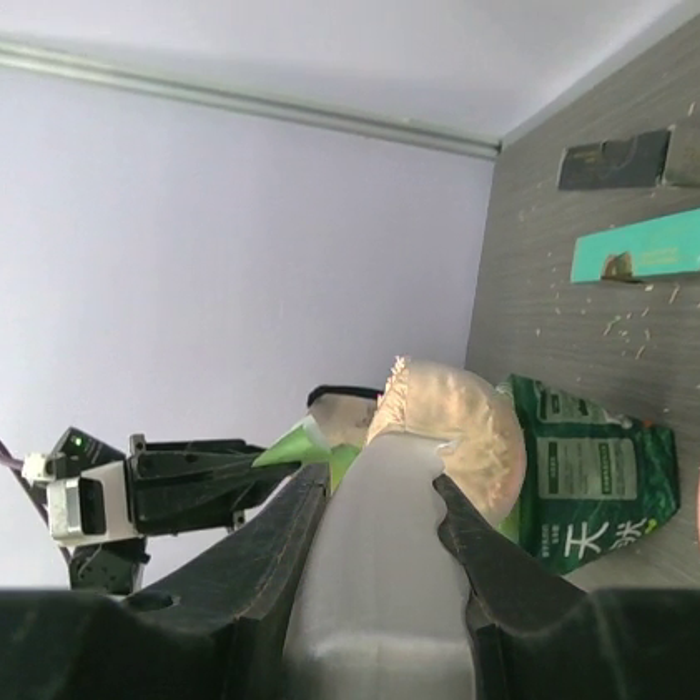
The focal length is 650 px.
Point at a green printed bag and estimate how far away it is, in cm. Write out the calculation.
Location: (602, 471)
Edges: (590, 401), (590, 561)
Size in pixels = 561 − 401 = 160 px
Physical size ≈ 12.1 cm
Distance from the camera = focal length × physical size / size in pixels = 650 × 12.1 / 160 = 49.2 cm
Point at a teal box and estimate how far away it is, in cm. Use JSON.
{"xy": [687, 243], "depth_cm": 41.2}
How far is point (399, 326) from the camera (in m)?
1.082
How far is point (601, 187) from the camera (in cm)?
54.6
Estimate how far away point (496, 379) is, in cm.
88.0
